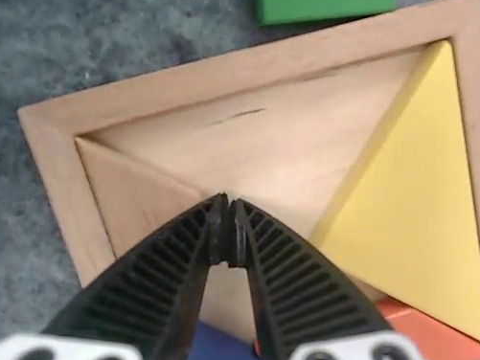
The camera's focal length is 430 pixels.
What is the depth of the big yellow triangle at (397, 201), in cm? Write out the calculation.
Real span: about 4.3 cm
Edges: (326, 212), (472, 191)
Span in the image = sqrt((472 - 326)^2 + (212 - 191)^2) = 148 px
Distance = focal length * real span / span in the image = 430 * 4.3 / 148 = 12.5 cm
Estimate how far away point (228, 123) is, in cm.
11.7
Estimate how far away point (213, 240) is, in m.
0.111
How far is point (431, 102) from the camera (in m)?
0.121
